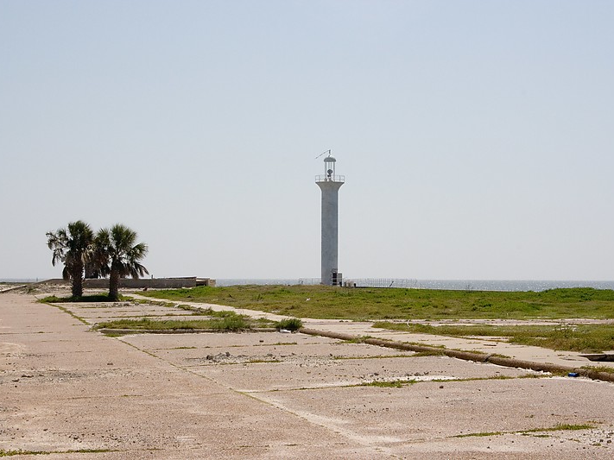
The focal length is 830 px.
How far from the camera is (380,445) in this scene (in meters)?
8.16

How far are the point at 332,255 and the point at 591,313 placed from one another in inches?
1600

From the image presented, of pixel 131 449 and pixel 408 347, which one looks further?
pixel 408 347

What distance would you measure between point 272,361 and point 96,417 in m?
6.83

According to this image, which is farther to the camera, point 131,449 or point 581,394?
point 581,394

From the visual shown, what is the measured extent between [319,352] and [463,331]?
247 inches

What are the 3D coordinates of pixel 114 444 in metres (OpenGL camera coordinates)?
(-1.91, -2.14, -8.28)

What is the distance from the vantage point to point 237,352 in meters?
18.6

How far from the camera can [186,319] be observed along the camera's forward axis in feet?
106

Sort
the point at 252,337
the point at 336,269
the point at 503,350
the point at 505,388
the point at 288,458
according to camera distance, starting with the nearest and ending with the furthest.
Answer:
the point at 288,458, the point at 505,388, the point at 503,350, the point at 252,337, the point at 336,269

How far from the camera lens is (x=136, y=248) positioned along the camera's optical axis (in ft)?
188

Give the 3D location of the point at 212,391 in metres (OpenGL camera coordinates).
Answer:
(-1.39, -2.37, -12.17)

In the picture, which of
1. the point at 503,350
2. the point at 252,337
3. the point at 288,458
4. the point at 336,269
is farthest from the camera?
the point at 336,269

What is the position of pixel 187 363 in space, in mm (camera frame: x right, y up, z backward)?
(-2316, -2603, -16167)

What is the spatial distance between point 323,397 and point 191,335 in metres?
13.1

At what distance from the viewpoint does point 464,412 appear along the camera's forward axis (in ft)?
33.1

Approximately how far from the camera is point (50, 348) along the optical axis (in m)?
19.9

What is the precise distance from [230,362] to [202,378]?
255cm

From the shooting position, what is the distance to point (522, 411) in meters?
10.1

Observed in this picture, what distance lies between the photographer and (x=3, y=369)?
595 inches

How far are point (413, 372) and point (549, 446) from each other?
647 cm

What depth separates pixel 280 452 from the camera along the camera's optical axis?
787 cm
